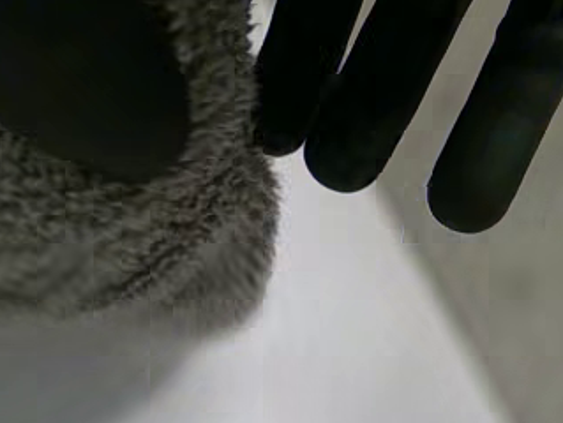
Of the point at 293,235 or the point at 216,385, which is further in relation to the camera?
the point at 293,235

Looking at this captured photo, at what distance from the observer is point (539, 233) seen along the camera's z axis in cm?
62.9

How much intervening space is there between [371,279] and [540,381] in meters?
0.217

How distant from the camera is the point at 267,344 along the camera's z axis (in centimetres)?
35.0

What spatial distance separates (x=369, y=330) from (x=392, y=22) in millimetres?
357

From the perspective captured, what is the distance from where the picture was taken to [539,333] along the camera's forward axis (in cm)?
62.8

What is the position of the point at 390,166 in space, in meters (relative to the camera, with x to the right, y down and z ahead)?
(0.108, -0.045, 0.695)

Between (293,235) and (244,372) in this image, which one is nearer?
(244,372)

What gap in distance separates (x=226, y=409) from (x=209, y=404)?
0.011 m

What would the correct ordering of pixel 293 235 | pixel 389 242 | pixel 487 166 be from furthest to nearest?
pixel 389 242
pixel 293 235
pixel 487 166

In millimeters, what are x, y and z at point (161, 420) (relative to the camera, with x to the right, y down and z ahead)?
(-45, 78, 259)

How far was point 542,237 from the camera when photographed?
627 mm

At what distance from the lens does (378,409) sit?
41.4 centimetres

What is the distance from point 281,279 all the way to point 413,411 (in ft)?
0.451

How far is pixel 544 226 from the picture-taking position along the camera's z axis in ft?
2.056

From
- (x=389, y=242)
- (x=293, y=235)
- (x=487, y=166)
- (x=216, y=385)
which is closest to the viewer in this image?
(x=487, y=166)

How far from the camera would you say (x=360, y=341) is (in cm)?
44.7

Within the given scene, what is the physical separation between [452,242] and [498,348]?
0.345ft

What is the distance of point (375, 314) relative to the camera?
491 mm

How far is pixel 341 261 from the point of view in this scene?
491 millimetres

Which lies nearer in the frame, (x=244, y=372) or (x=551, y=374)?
(x=244, y=372)

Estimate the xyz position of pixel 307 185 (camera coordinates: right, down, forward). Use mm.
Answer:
(19, -19, 521)

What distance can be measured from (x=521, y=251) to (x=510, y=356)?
0.318ft
